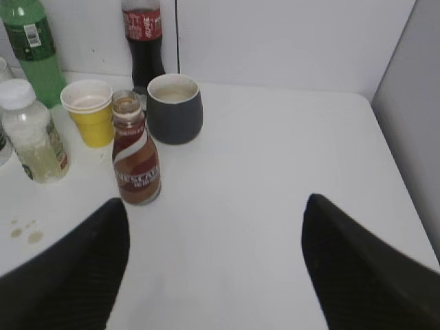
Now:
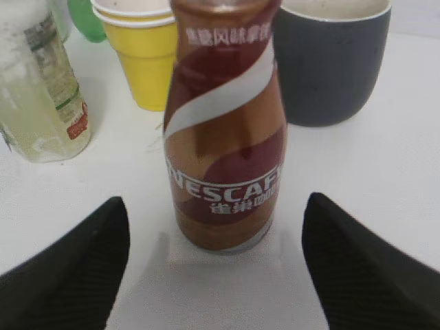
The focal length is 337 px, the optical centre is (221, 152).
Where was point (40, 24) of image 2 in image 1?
[50, 122]
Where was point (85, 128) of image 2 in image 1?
[66, 163]
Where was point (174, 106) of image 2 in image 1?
[116, 152]
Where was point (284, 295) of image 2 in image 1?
[167, 213]
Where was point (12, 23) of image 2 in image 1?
[40, 125]
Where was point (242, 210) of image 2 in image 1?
[145, 184]
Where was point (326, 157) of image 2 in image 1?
[184, 159]
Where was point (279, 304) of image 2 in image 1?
[165, 216]
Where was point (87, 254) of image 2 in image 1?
on the gripper
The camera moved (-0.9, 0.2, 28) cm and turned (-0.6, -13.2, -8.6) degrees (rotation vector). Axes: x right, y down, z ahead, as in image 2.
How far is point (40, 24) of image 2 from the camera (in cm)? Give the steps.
Match in image 1: (50, 122)
Lens distortion: small
With the camera's turn undone = (50, 122) rotated by (0.6, 13.2, 8.6) degrees = (144, 103)
Shift in x = 144 − 40 = 104 px
Pixels from centre = 144 − 221 = -77 px
Depth = (focal length × move right − pixels from centre × move ahead) ÷ shift = (337 × (-0.9) − (-77) × 28) ÷ 104 = (-303.3 − (-2156)) ÷ 104 = 1852.7 ÷ 104 = 17.8 cm
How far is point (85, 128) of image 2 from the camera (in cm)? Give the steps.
Match in image 1: (66, 163)
Lens distortion: small
With the camera's turn undone = (66, 163) rotated by (0.6, 13.2, 8.6) degrees = (153, 143)
Shift in x = 153 − 85 = 68 px
Pixels from centre = 153 − 221 = -68 px
Depth = (focal length × move right − pixels from centre × move ahead) ÷ shift = (337 × (-0.9) − (-68) × 28) ÷ 68 = (-303.3 − (-1904)) ÷ 68 = 1600.7 ÷ 68 = 23.5 cm
